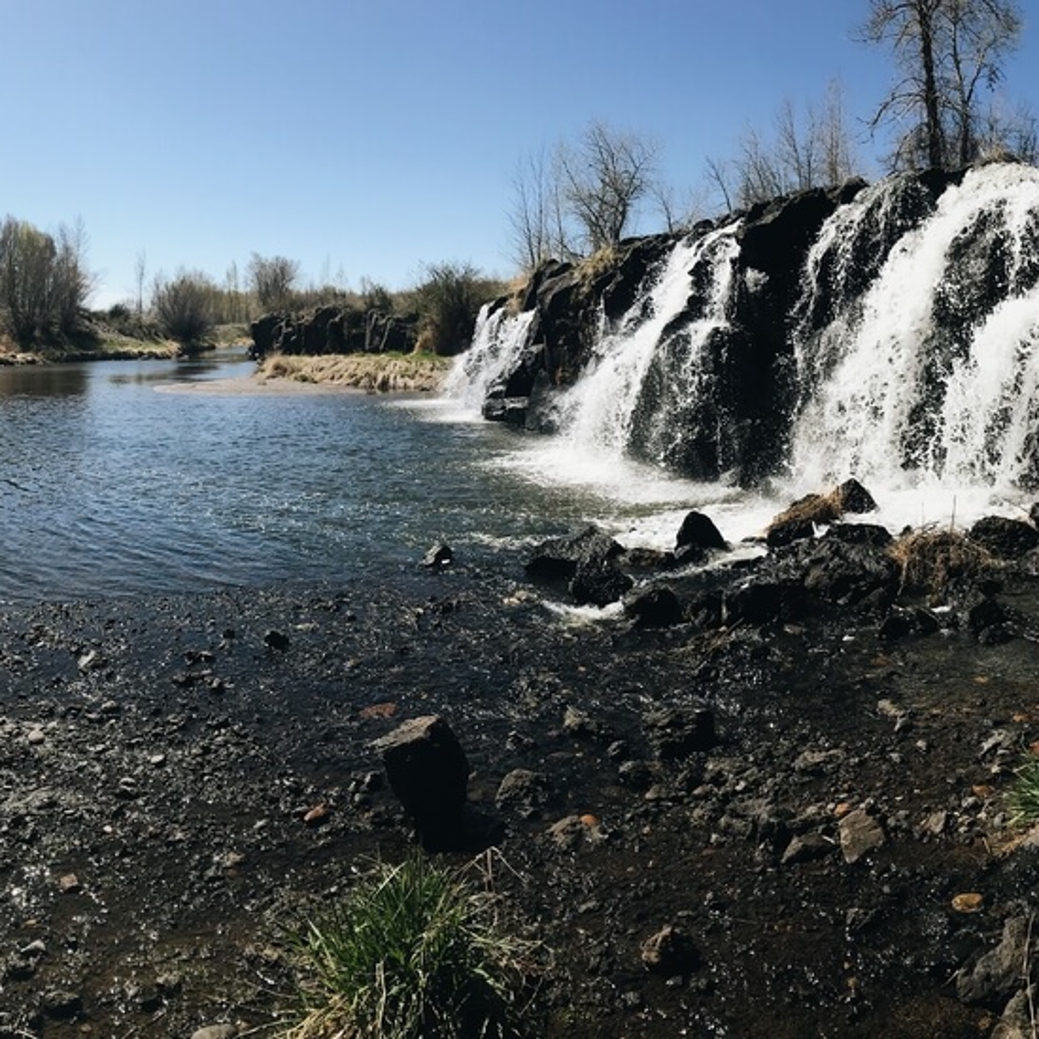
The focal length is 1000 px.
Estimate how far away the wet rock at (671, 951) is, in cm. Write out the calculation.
Edges: (639, 954), (701, 954)
Physical size ≈ 33.7 cm
Size in the image = 701 - 639 = 62 px
Distance from the camera = focal length · physical size / size in the image = 1000 · 33.7 / 62 = 543.5 cm
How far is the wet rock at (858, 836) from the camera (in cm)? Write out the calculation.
Edges: (839, 850), (879, 822)
Physical size ≈ 31.9 cm
Size in the image = √((879 - 839)² + (850 - 822)²) = 49 px
Distance from the camera = focal length · physical size / size in the image = 1000 · 31.9 / 49 = 651.0 cm
